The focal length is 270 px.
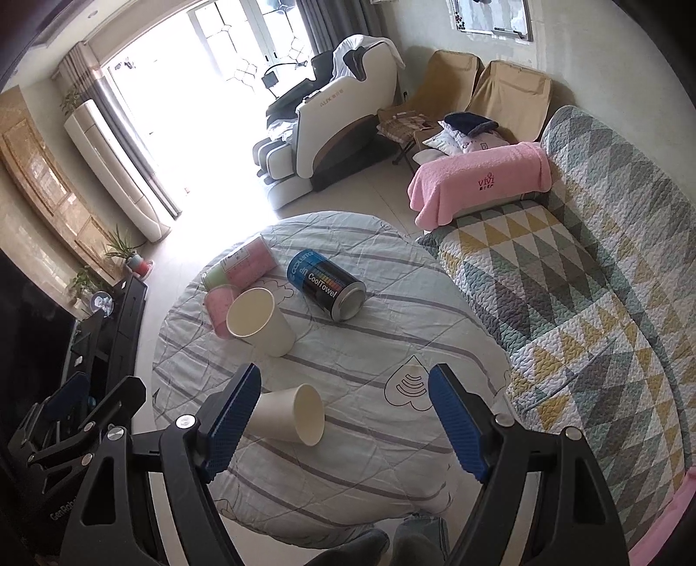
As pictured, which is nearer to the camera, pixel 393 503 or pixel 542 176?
pixel 393 503

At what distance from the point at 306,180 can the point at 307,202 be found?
163 millimetres

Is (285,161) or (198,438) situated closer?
(198,438)

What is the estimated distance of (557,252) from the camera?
0.73 meters

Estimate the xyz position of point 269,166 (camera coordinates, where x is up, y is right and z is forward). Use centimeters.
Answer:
(88.8, -50.1, 161.3)

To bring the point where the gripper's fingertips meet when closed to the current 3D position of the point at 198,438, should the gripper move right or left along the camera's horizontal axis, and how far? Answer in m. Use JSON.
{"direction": "left", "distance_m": 0.048}

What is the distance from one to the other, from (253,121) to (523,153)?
8.629 feet

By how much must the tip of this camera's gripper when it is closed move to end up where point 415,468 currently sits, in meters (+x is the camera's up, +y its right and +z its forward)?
(-0.158, 0.081, 0.126)

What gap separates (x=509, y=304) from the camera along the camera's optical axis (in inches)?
27.03

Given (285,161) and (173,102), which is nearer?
(285,161)

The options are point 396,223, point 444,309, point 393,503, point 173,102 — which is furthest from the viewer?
point 173,102

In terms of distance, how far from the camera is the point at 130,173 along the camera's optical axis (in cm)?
169.6

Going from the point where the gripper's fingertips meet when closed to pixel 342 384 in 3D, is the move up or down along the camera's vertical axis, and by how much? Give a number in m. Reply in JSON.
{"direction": "down", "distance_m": 0.074}

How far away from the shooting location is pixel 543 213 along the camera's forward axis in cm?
82.6

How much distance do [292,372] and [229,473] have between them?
180 mm

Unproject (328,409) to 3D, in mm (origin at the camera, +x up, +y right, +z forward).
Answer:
(-140, -18, 319)

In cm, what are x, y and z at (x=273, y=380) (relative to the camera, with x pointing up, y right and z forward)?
(-11.6, -9.9, 36.1)

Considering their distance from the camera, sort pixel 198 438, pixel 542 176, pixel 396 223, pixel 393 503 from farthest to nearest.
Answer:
pixel 396 223 → pixel 542 176 → pixel 393 503 → pixel 198 438

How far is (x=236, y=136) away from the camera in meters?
2.42

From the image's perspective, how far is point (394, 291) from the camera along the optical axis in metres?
0.39

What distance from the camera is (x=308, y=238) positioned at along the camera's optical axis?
50.2cm

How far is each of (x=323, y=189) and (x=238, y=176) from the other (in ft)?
4.04

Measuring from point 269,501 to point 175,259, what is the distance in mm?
2213

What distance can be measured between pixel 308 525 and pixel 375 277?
36.8cm

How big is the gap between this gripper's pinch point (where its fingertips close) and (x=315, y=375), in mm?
233

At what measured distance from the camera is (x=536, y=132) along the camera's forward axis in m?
0.81
